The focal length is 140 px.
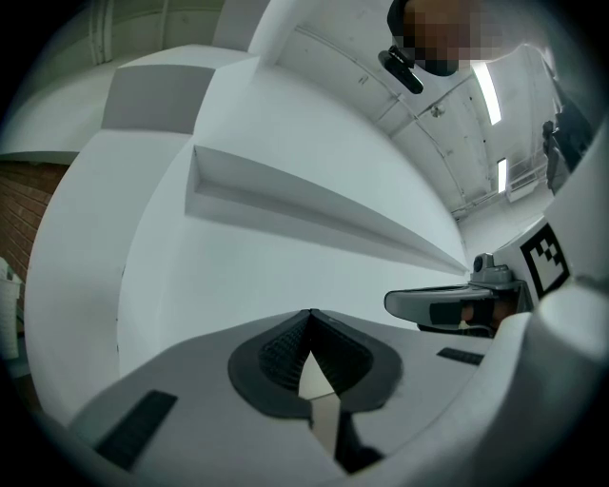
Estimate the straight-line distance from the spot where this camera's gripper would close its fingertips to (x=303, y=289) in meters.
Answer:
0.403

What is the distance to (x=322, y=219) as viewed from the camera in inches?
24.98

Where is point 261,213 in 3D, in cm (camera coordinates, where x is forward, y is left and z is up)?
(50.5, 16.5, 10.4)

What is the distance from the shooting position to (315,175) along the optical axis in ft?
1.554

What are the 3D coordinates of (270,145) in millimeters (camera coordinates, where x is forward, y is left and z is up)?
(422, 120, 326)

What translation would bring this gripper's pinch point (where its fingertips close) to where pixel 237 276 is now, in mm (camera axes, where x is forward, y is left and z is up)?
(296, 218, -51)

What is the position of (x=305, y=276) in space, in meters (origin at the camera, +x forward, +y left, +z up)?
(0.515, 0.002, -0.125)

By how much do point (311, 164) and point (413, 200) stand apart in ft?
3.228

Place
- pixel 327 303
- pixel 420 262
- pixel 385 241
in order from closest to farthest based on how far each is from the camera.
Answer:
1. pixel 327 303
2. pixel 385 241
3. pixel 420 262

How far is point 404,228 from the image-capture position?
2.388ft

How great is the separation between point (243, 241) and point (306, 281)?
26.2 cm

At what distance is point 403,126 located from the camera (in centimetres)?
133.2

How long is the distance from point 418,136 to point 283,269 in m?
2.421

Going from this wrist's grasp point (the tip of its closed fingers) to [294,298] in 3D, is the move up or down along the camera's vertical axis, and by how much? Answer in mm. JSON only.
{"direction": "down", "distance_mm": 138}

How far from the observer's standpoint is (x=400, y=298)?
0.120 meters

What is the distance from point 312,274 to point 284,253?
134mm

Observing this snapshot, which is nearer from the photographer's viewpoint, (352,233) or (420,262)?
(352,233)

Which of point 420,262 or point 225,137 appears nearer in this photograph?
point 225,137

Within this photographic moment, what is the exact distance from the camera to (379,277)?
71.5 centimetres

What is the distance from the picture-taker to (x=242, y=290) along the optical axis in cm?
40.1

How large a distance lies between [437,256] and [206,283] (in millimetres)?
1935

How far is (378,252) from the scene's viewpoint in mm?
771

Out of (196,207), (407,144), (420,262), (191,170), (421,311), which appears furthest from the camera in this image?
(407,144)

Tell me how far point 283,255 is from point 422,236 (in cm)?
93.7

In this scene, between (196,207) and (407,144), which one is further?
(407,144)

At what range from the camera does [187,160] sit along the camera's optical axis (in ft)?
0.969

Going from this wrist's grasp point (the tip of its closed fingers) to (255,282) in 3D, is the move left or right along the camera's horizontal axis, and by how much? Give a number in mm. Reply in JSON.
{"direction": "left", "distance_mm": 167}
